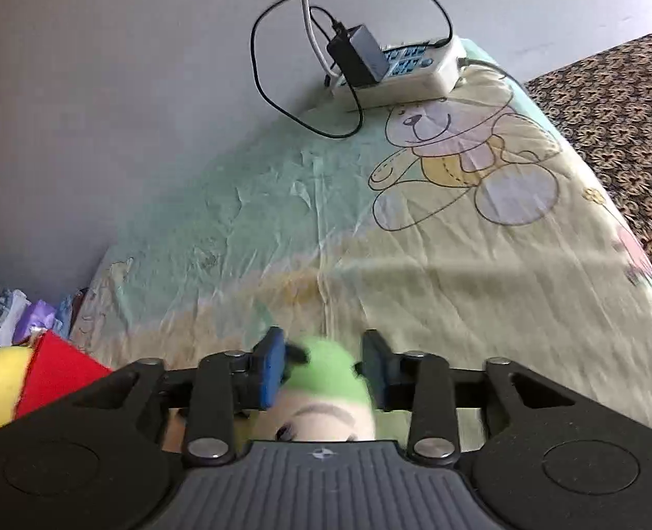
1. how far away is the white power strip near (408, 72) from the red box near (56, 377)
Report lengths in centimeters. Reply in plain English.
Going straight from the red box near (56, 377) to the white power strip near (408, 72) covers 46.2 cm.
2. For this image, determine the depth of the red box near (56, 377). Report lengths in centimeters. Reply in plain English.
In this image, the depth of the red box near (56, 377) is roughly 27.2 cm.
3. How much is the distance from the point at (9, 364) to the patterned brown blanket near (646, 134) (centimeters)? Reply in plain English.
The segment joining the point at (9, 364) and the patterned brown blanket near (646, 134) has a length of 72.4 cm.
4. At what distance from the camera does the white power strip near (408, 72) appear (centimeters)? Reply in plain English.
Measured from the camera, the white power strip near (408, 72) is 36.7 cm away.
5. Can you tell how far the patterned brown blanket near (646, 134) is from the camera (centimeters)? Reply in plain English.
The camera is separated from the patterned brown blanket near (646, 134) by 33.2 cm.
